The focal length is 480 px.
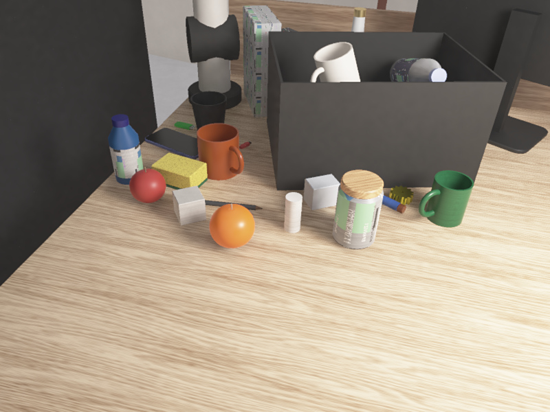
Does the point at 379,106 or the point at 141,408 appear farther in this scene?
the point at 379,106

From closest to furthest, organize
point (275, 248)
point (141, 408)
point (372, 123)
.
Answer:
point (141, 408) < point (275, 248) < point (372, 123)

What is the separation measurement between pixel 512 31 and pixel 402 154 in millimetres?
410

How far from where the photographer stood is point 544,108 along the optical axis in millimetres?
1469

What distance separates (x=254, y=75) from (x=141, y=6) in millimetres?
503

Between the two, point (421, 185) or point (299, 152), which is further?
point (421, 185)

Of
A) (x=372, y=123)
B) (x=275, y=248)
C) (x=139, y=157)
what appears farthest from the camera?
(x=139, y=157)

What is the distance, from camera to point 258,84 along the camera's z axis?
115.1cm

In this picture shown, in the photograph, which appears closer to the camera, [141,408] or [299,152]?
[141,408]

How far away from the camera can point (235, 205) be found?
2.557 feet

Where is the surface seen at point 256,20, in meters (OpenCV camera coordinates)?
(-0.041, -0.421, 1.086)

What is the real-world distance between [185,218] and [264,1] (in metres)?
0.94

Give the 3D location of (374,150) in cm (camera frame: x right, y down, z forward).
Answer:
(18.7, -10.4, 90.2)

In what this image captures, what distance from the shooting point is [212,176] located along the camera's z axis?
0.96 metres

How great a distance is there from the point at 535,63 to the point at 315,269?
720 millimetres

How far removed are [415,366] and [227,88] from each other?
861 mm

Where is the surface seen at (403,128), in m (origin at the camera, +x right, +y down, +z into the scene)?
(0.237, -0.143, 0.879)

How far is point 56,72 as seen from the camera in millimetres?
1078

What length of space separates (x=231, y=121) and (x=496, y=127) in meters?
0.64

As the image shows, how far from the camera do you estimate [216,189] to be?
0.94 meters

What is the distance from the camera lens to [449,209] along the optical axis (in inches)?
32.87

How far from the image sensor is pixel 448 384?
599mm

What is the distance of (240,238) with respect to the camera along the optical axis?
761mm
